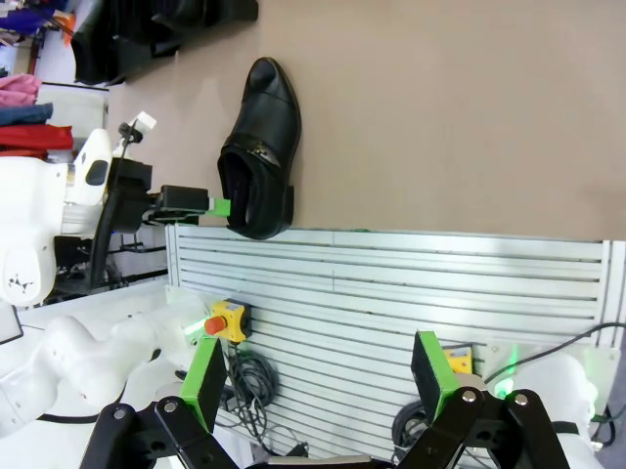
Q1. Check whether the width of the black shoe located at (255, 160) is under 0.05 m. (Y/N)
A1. N.

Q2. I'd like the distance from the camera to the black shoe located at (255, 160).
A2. I'd estimate 454 mm.

